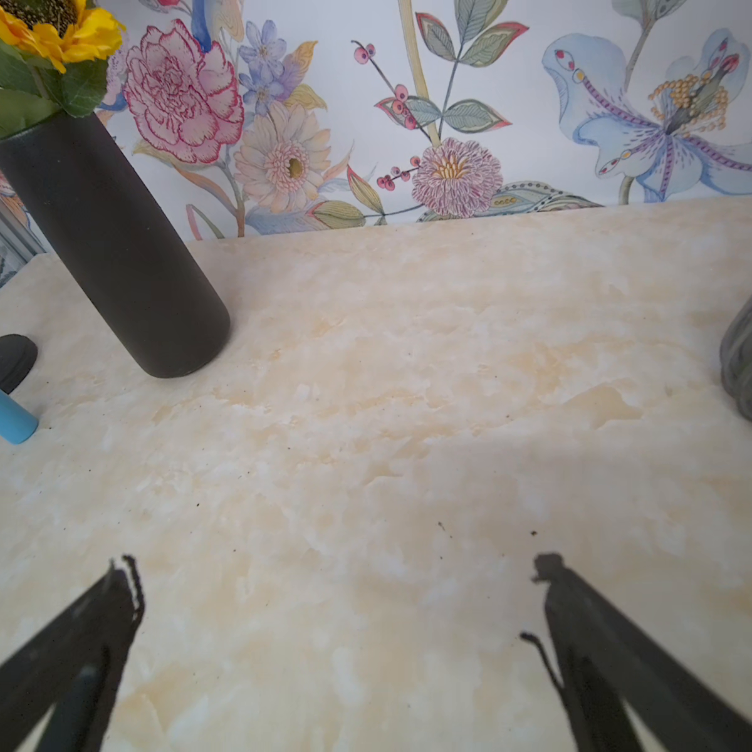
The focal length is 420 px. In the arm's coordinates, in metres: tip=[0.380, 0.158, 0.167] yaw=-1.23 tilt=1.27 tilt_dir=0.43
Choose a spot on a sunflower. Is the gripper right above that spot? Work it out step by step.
Sunflower: pixel (56, 29)
Where the gripper would land: (427, 713)
Offset right in the picture ≈ -0.135 m
Offset up in the picture ≈ 0.254 m
Picture right, in the arm's axes = (cos(yaw), sin(yaw)) = (cos(-1.23), sin(-1.23)) = (0.334, -0.942)
Picture up, in the arm's axes = (-sin(yaw), cos(yaw)) = (0.942, 0.334)
Move = offset right × picture right + offset up × picture up = -0.135 × (0.334, -0.942) + 0.254 × (0.942, 0.334) = (0.194, 0.212) m
Target = tip + move = (0.380, 0.158) + (0.194, 0.212) = (0.574, 0.370) m
Distance to move = √(0.194² + 0.212²) = 0.287 m
Lined up (within 0.02 m)? 0.287 ≥ 0.02, so no
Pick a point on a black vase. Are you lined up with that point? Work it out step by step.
Black vase: pixel (90, 202)
Where the gripper would land: (427, 713)
Offset right in the picture ≈ -0.174 m
Offset up in the picture ≈ 0.246 m
Picture right, in the arm's axes = (cos(yaw), sin(yaw)) = (cos(-1.23), sin(-1.23)) = (0.334, -0.942)
Picture up, in the arm's axes = (-sin(yaw), cos(yaw)) = (0.942, 0.334)
Move = offset right × picture right + offset up × picture up = -0.174 × (0.334, -0.942) + 0.246 × (0.942, 0.334) = (0.174, 0.246) m
Target = tip + move = (0.380, 0.158) + (0.174, 0.246) = (0.554, 0.404) m
Distance to move = √(0.174² + 0.246²) = 0.301 m
Lined up (within 0.02 m)? 0.301 ≥ 0.02, so no
